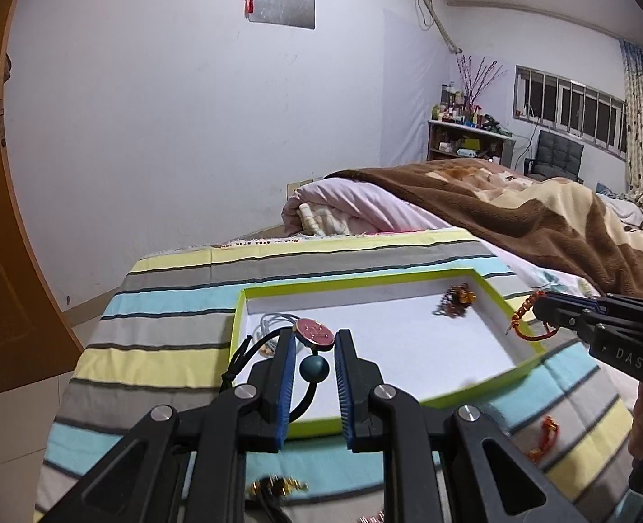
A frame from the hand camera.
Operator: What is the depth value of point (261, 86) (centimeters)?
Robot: 110.4 centimeters or so.
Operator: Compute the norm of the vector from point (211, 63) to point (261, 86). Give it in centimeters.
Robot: It's about 27.7 centimeters.
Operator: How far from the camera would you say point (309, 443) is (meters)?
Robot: It's about 0.170 meters away.
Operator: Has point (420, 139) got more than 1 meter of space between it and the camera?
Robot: yes
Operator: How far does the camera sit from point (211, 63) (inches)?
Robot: 35.6 inches.
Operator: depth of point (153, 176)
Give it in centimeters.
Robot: That's 98.1 centimeters.
